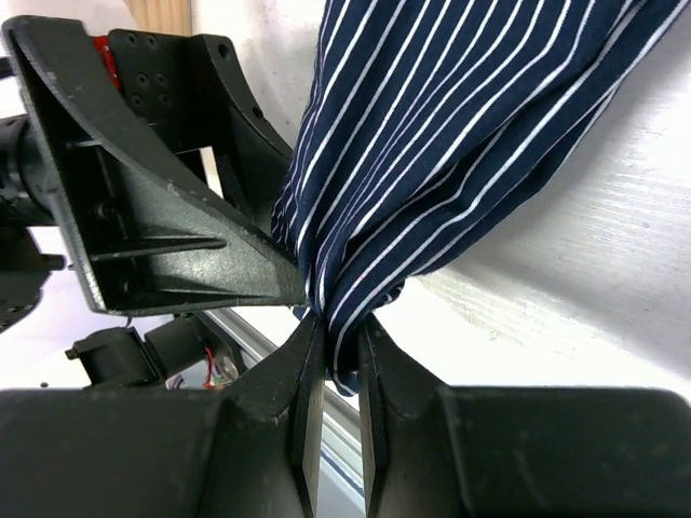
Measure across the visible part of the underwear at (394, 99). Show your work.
Real size ≈ 7.2 cm
Opposite edges: (318, 39), (523, 201)
Size in the image = √((523 − 318)² + (201 − 39)²) = 261 px
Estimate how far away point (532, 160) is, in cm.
10.3
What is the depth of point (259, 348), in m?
0.40
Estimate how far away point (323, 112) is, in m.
0.12
